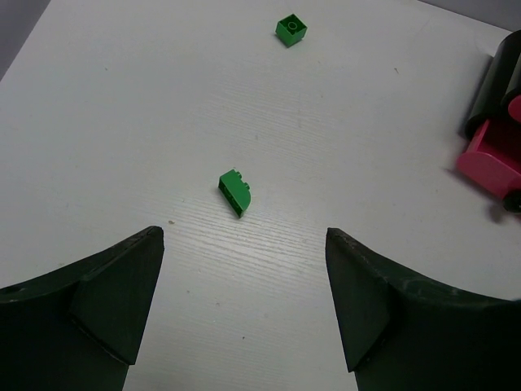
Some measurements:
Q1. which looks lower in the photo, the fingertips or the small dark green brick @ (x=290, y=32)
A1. The fingertips

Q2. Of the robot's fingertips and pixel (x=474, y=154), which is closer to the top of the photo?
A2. Pixel (x=474, y=154)

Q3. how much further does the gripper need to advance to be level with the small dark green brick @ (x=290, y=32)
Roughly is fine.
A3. Around 0.40 m

